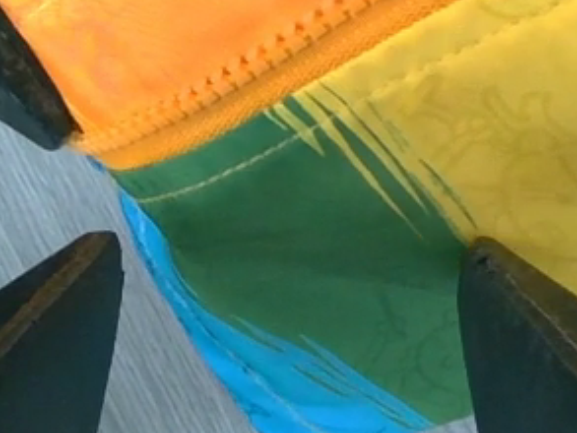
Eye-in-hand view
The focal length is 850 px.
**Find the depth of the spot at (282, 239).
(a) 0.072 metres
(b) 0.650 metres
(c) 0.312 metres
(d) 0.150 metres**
d

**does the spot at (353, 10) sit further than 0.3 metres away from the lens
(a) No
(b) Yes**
a

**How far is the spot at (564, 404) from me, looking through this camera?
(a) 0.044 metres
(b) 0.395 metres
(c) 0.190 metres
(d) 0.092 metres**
d

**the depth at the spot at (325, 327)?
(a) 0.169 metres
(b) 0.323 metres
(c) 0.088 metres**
a

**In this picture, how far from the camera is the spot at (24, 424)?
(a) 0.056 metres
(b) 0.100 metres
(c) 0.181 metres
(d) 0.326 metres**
b

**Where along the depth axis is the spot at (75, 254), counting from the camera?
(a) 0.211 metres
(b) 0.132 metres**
b

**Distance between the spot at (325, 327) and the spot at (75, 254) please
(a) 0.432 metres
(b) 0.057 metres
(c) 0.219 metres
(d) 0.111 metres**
b

